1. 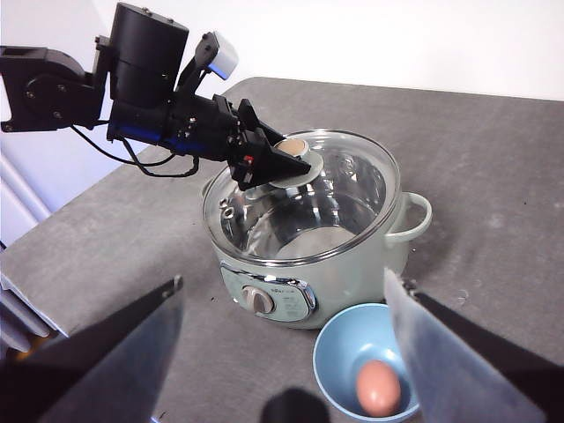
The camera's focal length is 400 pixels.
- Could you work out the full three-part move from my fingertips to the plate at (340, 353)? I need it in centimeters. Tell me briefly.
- About 5.6 centimetres right, 22.7 centimetres down and 22.8 centimetres forward.
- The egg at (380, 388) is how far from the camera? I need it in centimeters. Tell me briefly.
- 38.0 centimetres.
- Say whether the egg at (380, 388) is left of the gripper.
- No.
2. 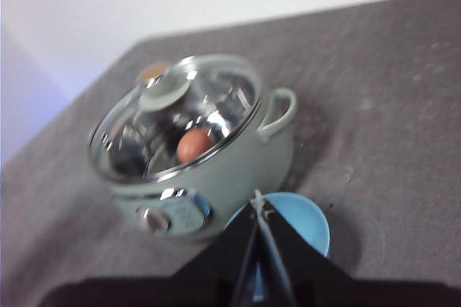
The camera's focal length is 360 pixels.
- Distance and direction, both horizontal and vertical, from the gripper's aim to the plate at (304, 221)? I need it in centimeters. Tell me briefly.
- Approximately 5.1 centimetres right and 15.3 centimetres down.
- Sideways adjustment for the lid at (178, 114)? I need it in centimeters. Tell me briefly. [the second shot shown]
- 11.7 centimetres left.
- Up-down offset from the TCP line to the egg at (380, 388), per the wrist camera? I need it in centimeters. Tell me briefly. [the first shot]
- Looks like 22.3 centimetres down.
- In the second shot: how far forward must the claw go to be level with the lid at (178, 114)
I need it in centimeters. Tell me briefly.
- The lid at (178, 114) is 38.4 centimetres ahead.
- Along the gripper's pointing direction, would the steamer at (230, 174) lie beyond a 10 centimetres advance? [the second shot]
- Yes.
